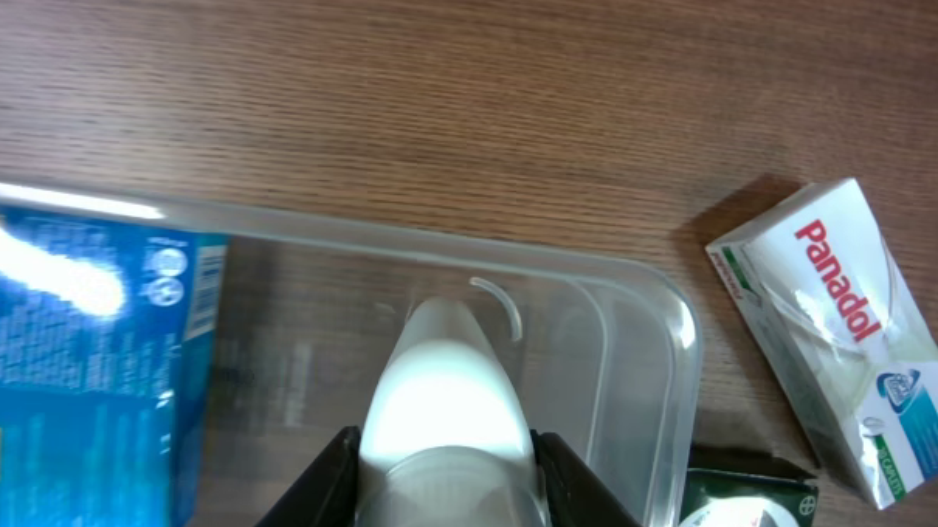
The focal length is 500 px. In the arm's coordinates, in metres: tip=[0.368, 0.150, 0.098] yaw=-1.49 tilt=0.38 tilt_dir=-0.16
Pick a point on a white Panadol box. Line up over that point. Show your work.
White Panadol box: at (805, 264)
Going straight down, the gripper lands at: (460, 452)
Offset right in the image ≈ 0.132 m
Offset up in the image ≈ 0.032 m
Image right, in the arm's axes = (cos(yaw), sin(yaw)) = (cos(-1.49), sin(-1.49)) = (0.081, -0.997)
Image up, in the arm's axes = (-sin(yaw), cos(yaw)) = (0.997, 0.081)
Move = offset right × image right + offset up × image up = 0.132 × (0.081, -0.997) + 0.032 × (0.997, 0.081) = (0.043, -0.129) m
New position = tip + move = (0.368, 0.150) + (0.043, -0.129) = (0.411, 0.021) m
Distance to move = √(0.043² + (-0.129)²) = 0.136 m
Lined up before moving (within 0.02 m)? 0.136 ≥ 0.02, so no
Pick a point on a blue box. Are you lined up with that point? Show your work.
Blue box: at (96, 290)
Going straight down, the gripper lands at: (460, 452)
Offset right in the image ≈ -0.108 m
Offset up in the image ≈ 0.024 m
Image right, in the arm's axes = (cos(yaw), sin(yaw)) = (cos(-1.49), sin(-1.49)) = (0.081, -0.997)
Image up, in the arm's axes = (-sin(yaw), cos(yaw)) = (0.997, 0.081)
Move = offset right × image right + offset up × image up = -0.108 × (0.081, -0.997) + 0.024 × (0.997, 0.081) = (0.015, 0.110) m
New position = tip + move = (0.368, 0.150) + (0.015, 0.110) = (0.383, 0.260) m
Distance to move = √(0.015² + 0.110²) = 0.111 m
Lined up (within 0.02 m)? 0.111 ≥ 0.02, so no
